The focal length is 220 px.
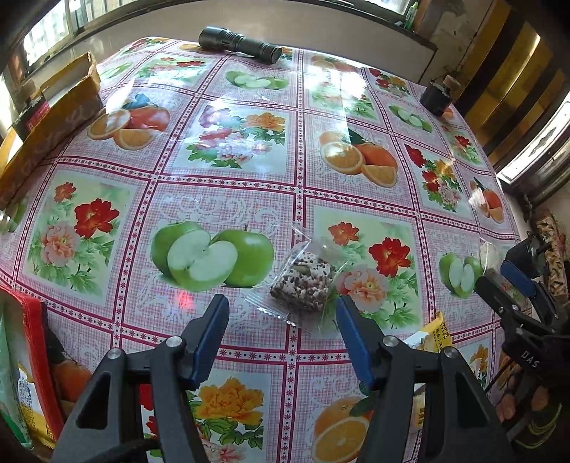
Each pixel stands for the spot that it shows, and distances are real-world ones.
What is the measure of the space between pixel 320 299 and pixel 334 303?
2.2 centimetres

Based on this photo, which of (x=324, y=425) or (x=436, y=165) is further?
(x=436, y=165)

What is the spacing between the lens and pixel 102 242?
122mm

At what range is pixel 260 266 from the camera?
0.472 ft

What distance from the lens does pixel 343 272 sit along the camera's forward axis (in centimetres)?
15.0

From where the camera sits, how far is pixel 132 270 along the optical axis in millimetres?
126

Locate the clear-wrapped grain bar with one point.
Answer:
[302, 280]

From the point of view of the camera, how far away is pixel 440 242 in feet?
0.578

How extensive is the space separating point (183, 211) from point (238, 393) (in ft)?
0.428

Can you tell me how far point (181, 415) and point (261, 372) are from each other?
8.5cm

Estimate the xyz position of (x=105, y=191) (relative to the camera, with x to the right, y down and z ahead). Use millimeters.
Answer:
(-143, -40, 132)

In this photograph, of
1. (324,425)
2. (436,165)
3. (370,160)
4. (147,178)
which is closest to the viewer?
(324,425)

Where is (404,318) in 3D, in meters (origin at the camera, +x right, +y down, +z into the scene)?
(0.094, 0.060, 0.143)

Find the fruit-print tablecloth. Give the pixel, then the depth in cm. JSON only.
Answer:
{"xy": [249, 199], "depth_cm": 16.1}

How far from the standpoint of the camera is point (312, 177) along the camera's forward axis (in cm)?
17.8

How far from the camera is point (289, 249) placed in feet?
0.496

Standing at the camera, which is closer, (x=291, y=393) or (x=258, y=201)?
(x=291, y=393)

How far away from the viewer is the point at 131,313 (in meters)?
0.116

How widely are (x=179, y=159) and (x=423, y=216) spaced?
9.18 inches
